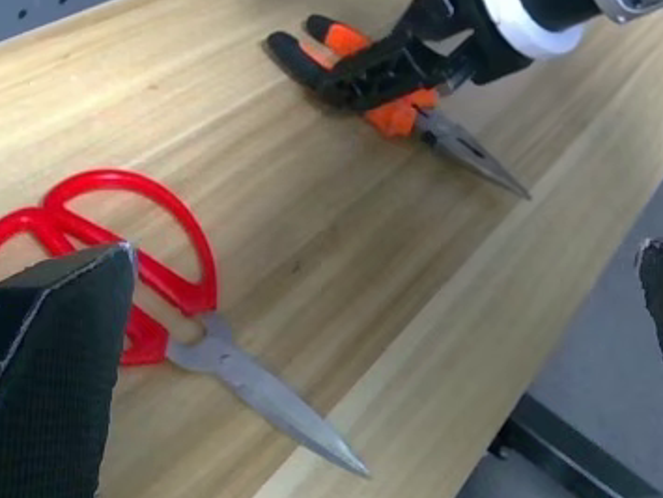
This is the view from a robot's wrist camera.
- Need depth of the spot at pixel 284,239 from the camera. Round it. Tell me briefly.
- Depth: 13 inches.
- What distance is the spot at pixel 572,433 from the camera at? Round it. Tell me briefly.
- Estimated at 36 inches.
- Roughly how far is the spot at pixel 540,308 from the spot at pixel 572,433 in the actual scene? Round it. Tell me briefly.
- 24 inches
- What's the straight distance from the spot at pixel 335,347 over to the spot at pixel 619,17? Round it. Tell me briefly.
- Approximately 7 inches.
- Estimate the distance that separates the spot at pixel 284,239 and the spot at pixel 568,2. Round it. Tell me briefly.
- Around 6 inches, point to point.
